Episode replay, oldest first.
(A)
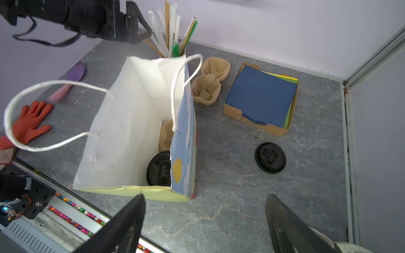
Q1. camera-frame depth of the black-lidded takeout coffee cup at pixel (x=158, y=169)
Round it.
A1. About 31 cm.

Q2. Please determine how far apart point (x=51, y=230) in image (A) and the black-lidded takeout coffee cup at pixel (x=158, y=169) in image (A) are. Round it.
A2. About 34 cm.

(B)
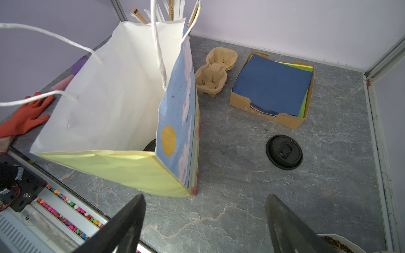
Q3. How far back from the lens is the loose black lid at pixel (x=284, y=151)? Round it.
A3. About 37 cm.

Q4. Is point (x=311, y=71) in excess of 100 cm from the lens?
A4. No.

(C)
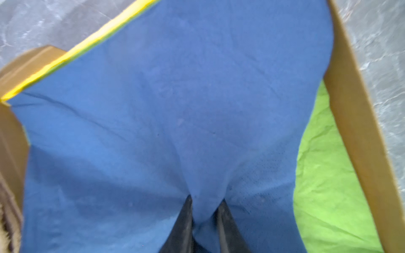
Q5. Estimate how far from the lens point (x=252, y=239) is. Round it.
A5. About 8 cm.

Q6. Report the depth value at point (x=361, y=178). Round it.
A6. About 8 cm.

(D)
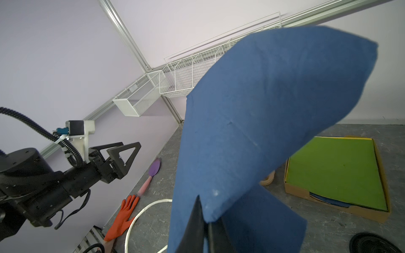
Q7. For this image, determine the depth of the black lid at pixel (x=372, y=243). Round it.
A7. About 31 cm.

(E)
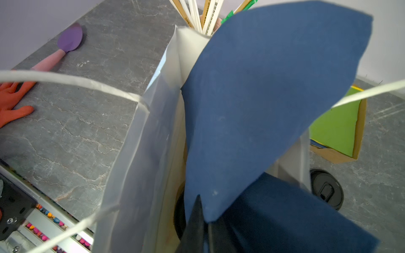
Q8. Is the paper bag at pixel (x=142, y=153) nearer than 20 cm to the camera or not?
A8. Yes.

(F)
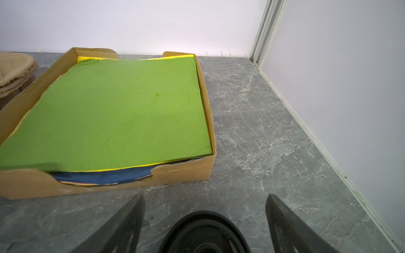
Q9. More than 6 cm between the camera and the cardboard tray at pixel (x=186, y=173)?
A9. Yes.

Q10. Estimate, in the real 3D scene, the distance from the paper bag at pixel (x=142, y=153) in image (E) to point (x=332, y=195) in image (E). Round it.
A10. About 42 cm.

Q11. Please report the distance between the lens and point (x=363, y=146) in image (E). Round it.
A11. About 39 cm.

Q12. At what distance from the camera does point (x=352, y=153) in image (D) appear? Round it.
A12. About 42 cm.

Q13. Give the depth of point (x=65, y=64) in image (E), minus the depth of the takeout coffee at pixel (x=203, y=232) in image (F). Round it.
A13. 30 cm.

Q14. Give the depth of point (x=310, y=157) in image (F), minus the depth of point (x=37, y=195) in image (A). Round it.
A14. -18 cm.

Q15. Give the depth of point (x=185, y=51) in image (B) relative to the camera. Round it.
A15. About 21 cm.

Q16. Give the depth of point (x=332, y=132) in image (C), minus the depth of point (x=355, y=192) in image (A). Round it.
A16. -33 cm.

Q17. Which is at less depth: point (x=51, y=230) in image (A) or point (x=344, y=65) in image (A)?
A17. Point (x=51, y=230) in image (A).

